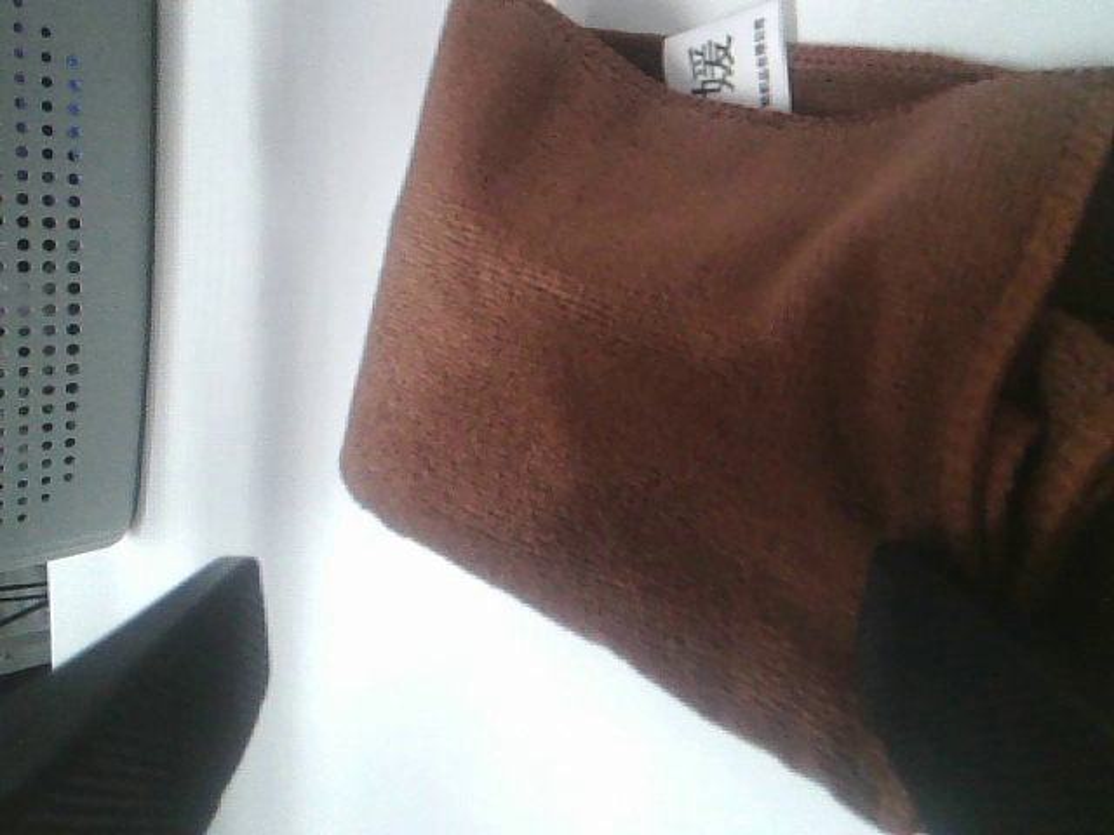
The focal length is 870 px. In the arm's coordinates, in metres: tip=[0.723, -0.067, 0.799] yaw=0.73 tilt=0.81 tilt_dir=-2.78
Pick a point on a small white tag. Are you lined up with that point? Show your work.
Small white tag: pixel (728, 60)
Where the gripper would land if lowered vertically: (774, 534)
Gap right in the image ≈ -0.012 m
Gap up in the image ≈ 0.087 m
Image right, in the arm's axes = (cos(yaw), sin(yaw)) = (cos(0.73), sin(0.73)) = (0.745, 0.667)
Image up, in the arm's axes = (-sin(yaw), cos(yaw)) = (-0.667, 0.745)
Move = gap right × image right + gap up × image up = -0.012 × (0.745, 0.667) + 0.087 × (-0.667, 0.745) = (-0.067, 0.057) m
Target = tip + move = (0.723, -0.067) + (-0.067, 0.057) = (0.656, -0.010) m
Length of the move = √((-0.067)² + 0.057²) = 0.088 m
Lined up (within 0.02 m)? 0.088 ≥ 0.02, so no
